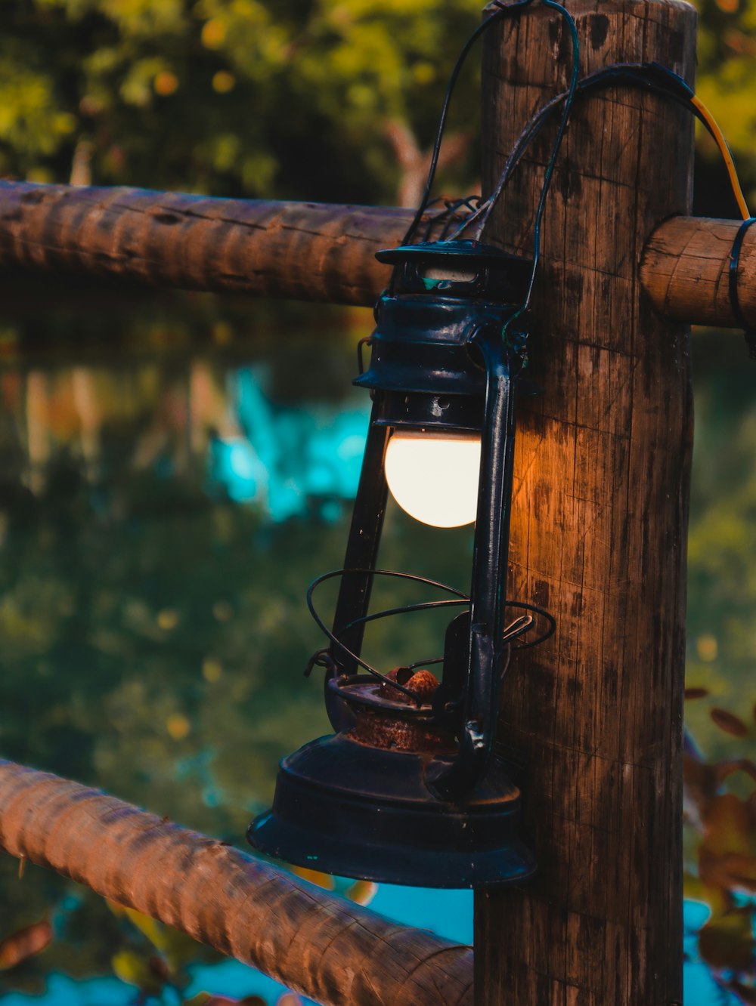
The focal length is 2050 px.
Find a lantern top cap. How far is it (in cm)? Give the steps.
Location: (448, 252)
Edges: (376, 252), (528, 260)
Apparent size = sqrt((528 - 376)^2 + (260 - 252)^2) = 152 px
Real size ≈ 6.9 cm
Depth = focal length * real size / apparent size = 2050 * 6.9 / 152 = 93.1 cm
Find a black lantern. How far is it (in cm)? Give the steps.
Location: (415, 718)
Edges: (395, 879), (460, 241)
Apparent size = sqrt((460 - 395)^2 + (879 - 241)^2) = 641 px
Real size ≈ 28.6 cm
Depth = focal length * real size / apparent size = 2050 * 28.6 / 641 = 91.5 cm
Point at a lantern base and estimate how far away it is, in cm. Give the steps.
Location: (391, 820)
Edges: (274, 800), (530, 852)
Apparent size = sqrt((530 - 274)^2 + (852 - 800)^2) = 261 px
Real size ≈ 11.6 cm
Depth = focal length * real size / apparent size = 2050 * 11.6 / 261 = 91.1 cm
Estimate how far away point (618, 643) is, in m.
0.964
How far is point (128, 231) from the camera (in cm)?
124.5
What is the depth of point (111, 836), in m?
1.166
